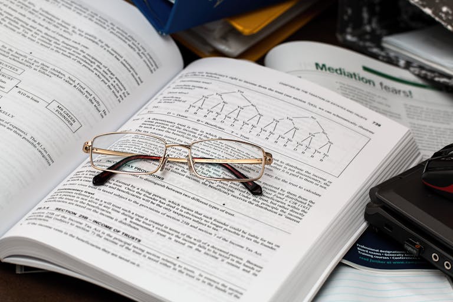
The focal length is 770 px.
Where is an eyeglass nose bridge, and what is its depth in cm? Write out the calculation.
Position in the image: (183, 160)
Edge pixels: (166, 154), (191, 160)
Apparent size = √((191 − 166)² + (160 − 154)²) = 26 px
Physical size ≈ 1.8 cm
Distance = focal length × physical size ÷ apparent size = 770 × 1.8 ÷ 26 = 53.3 cm
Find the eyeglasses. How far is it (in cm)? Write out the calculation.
Position in the image: (196, 160)
Edge pixels: (83, 151), (269, 163)
Apparent size = √((269 − 83)² + (163 − 151)²) = 186 px
Physical size ≈ 13.4 cm
Distance = focal length × physical size ÷ apparent size = 770 × 13.4 ÷ 186 = 55.5 cm
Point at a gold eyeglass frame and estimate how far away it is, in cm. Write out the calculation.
Position in the image: (185, 160)
Edge pixels: (82, 149), (270, 163)
Apparent size = √((270 − 82)² + (163 − 149)²) = 189 px
Physical size ≈ 13.3 cm
Distance = focal length × physical size ÷ apparent size = 770 × 13.3 ÷ 189 = 54.2 cm
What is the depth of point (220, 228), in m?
0.51
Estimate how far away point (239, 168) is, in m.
0.55
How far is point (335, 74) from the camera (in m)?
0.68
